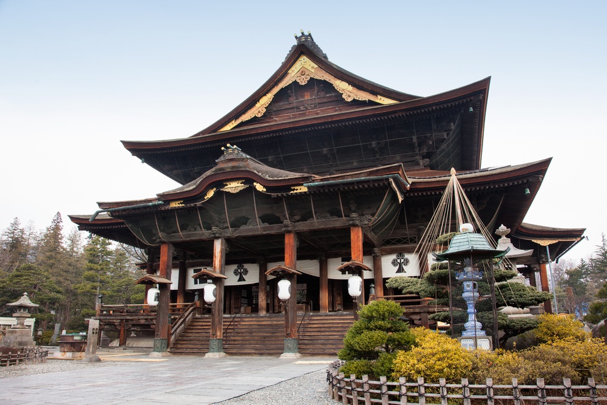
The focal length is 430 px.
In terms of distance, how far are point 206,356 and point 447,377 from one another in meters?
11.3

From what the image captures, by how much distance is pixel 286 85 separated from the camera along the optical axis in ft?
76.3

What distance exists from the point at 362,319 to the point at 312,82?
57.6 feet

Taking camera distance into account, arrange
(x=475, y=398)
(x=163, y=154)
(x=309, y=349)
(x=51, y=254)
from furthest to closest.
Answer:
1. (x=51, y=254)
2. (x=163, y=154)
3. (x=309, y=349)
4. (x=475, y=398)

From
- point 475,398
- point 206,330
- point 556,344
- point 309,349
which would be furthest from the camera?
point 206,330

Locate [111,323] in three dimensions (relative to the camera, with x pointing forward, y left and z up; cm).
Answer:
(2100, 942, -595)

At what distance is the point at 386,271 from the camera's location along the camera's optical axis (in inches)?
762

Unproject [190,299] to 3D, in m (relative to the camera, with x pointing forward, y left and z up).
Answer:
(24.88, 6.54, -5.64)

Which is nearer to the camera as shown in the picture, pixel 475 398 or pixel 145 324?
pixel 475 398

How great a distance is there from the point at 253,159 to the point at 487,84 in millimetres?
10577

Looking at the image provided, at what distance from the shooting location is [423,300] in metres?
15.7

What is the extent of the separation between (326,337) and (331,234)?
532 centimetres

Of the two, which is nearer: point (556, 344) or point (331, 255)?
point (556, 344)

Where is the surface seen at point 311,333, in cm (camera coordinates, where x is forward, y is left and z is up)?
(1623, -29, -494)

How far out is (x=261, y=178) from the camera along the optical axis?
16609 mm

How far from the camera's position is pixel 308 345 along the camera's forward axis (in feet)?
51.2

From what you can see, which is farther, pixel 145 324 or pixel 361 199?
pixel 145 324

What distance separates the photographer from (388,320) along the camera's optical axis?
7.77 metres

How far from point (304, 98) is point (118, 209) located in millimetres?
11153

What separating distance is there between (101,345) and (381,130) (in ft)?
60.9

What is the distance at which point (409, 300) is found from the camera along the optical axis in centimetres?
1521

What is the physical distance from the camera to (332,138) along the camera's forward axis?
21.3 m

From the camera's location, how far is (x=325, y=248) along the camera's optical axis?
69.2ft
